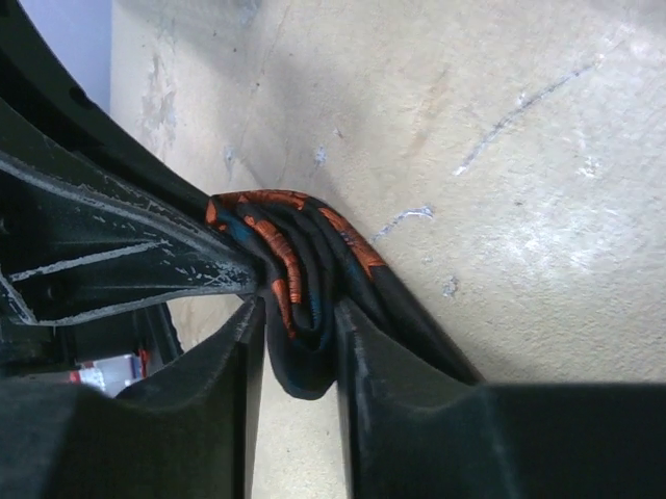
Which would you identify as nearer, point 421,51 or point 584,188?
point 584,188

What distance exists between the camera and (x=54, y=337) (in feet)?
1.144

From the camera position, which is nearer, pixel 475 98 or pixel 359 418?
pixel 359 418

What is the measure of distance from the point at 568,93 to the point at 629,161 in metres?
0.018

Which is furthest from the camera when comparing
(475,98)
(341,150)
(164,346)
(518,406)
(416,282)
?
(164,346)

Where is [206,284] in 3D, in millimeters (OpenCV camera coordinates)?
(-44, 12, 155)

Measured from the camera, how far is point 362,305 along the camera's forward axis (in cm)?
13.6

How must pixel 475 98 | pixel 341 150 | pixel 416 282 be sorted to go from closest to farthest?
1. pixel 475 98
2. pixel 416 282
3. pixel 341 150

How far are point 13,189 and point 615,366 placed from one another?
6.39 inches

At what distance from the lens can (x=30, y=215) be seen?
0.452 ft

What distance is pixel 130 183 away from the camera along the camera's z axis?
0.458 ft

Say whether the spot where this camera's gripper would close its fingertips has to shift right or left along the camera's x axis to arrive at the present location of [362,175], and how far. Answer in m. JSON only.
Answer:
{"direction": "right", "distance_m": 0.021}

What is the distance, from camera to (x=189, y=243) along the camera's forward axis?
144 mm

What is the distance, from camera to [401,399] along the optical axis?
2.55 inches

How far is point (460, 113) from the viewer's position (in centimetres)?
11.2

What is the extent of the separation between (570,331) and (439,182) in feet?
0.154

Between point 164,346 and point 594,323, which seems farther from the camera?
point 164,346

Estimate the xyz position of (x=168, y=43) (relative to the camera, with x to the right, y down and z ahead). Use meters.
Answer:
(-0.112, -0.140, 0.301)

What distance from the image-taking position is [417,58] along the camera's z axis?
121mm

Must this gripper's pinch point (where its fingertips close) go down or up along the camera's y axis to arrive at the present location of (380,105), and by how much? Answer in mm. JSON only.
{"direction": "up", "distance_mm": 60}

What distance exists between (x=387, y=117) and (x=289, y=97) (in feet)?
0.191

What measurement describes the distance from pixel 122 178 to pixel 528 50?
0.119 metres

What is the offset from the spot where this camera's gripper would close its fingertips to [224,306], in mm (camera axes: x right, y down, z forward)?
(-53, 16, 114)

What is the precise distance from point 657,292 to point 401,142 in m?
0.072

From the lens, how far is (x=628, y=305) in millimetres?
86

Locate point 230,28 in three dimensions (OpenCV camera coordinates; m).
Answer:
(-0.050, -0.106, 0.215)

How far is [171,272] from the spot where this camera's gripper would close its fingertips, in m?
0.046
